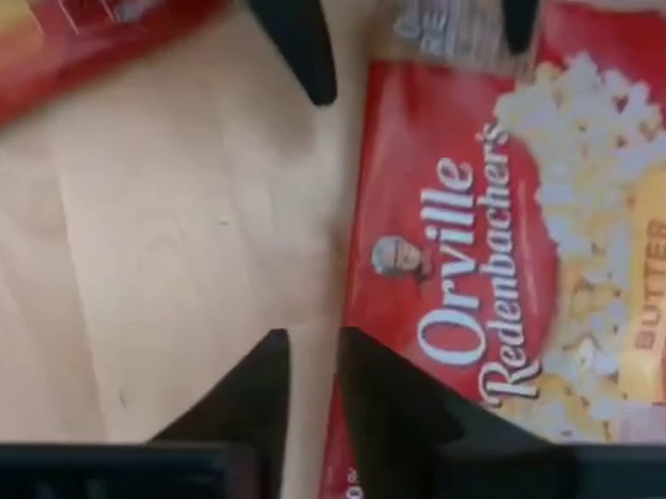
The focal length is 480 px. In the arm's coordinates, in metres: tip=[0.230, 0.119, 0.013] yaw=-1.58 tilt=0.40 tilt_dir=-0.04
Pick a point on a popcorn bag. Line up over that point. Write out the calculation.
Popcorn bag: pixel (533, 240)
Where the gripper would land: (304, 334)
Error right in the picture ≈ 0.065 m
Error up in the picture ≈ 0.027 m
Picture right, in the arm's axes = (cos(yaw), sin(yaw)) = (cos(-1.58), sin(-1.58)) = (-0.009, -1.000)
Picture up, in the arm's axes = (-sin(yaw), cos(yaw)) = (1.000, -0.009)
Move = error right × picture right + error up × picture up = 0.065 × (-0.009, -1.000) + 0.027 × (1.000, -0.009) = (0.026, -0.065) m
New position = tip + move = (0.230, 0.119) + (0.026, -0.065) = (0.256, 0.054) m
Distance to move = √(0.026² + (-0.065)²) = 0.070 m
Lined up before moving (within 0.02 m)? 0.070 ≥ 0.02, so no
